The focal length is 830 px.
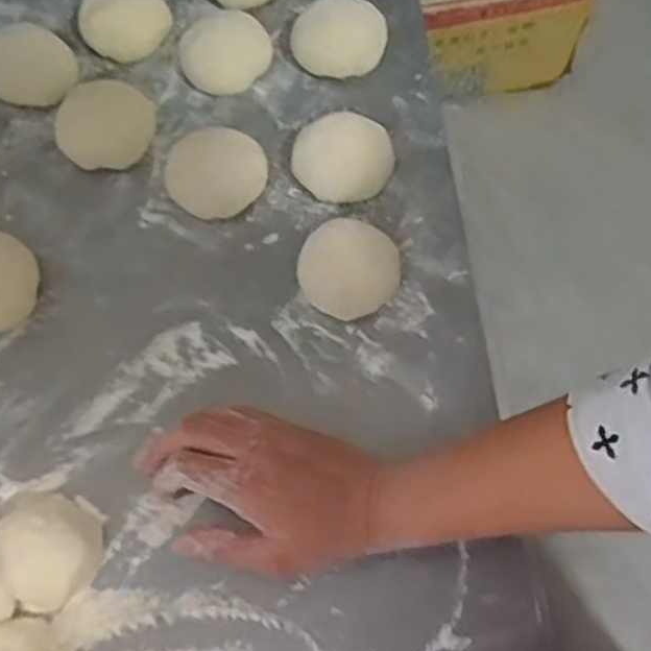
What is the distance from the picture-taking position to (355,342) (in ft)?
1.78

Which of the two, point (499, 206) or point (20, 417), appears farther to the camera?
point (499, 206)

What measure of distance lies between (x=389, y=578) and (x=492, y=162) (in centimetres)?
124.0

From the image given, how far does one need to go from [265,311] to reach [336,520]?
157 mm

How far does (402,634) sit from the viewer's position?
48.4 centimetres

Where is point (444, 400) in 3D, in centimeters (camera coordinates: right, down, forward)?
(7.6, 4.7, 52.8)

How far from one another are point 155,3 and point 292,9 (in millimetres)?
106

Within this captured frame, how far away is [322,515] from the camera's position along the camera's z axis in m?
0.46

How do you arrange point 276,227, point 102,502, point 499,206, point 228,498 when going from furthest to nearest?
1. point 499,206
2. point 276,227
3. point 102,502
4. point 228,498

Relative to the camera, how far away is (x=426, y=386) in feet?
1.75

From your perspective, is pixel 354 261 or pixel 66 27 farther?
pixel 66 27

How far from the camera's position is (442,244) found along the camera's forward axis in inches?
22.70

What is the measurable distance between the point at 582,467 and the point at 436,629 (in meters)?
0.16

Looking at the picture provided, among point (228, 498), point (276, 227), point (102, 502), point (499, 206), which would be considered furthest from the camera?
point (499, 206)

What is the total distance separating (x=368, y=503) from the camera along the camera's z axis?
0.46 meters

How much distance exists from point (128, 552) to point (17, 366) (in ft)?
0.47

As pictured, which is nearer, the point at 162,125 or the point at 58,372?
the point at 58,372

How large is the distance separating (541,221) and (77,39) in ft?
3.89

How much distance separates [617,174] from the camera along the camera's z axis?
1.58 m

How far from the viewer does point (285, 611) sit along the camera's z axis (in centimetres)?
49.1

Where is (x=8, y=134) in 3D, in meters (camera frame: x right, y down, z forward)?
(-0.233, -0.141, 0.606)

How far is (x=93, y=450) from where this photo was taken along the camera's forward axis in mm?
524

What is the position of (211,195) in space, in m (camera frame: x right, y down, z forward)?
(-0.078, -0.089, 0.561)
